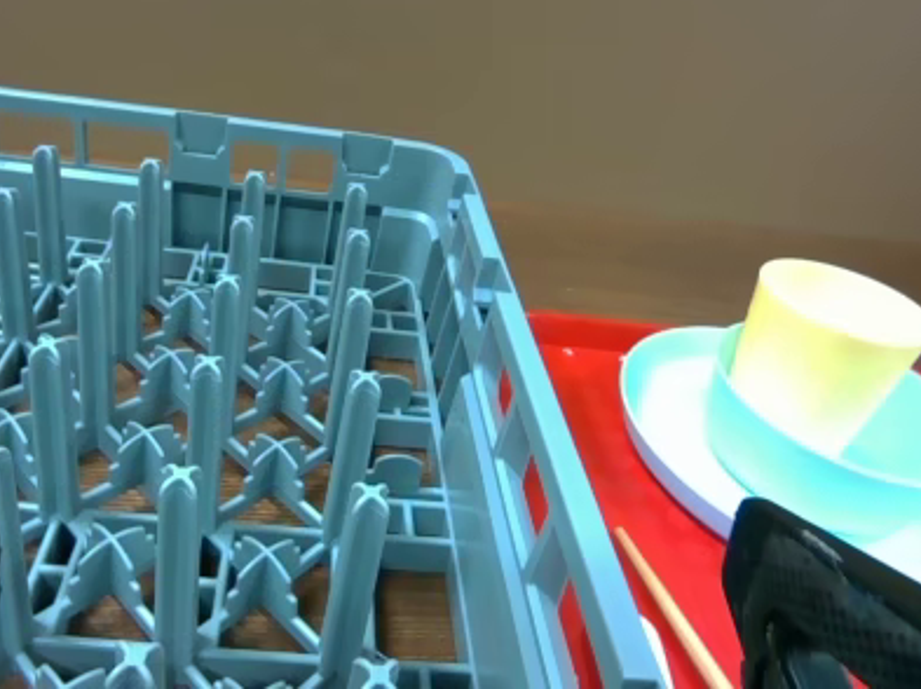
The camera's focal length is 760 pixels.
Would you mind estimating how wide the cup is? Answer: Approximately 7.1 cm
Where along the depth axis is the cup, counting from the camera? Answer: Approximately 33.7 cm
